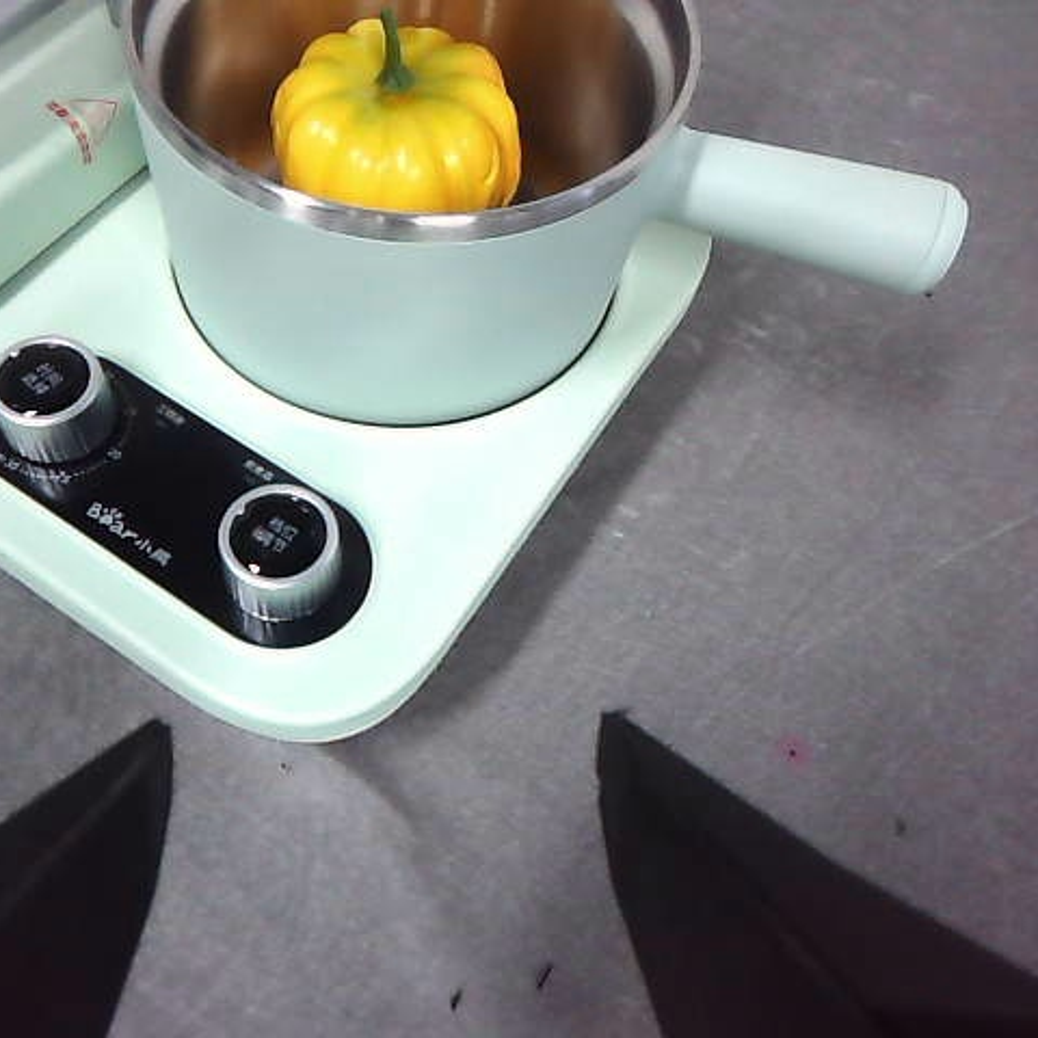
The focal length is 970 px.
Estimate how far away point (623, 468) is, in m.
0.365
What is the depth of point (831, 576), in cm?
34.7
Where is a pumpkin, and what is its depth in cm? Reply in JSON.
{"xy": [394, 120], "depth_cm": 29.9}
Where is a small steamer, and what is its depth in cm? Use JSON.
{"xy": [409, 301], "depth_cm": 25.4}
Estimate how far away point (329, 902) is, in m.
0.287
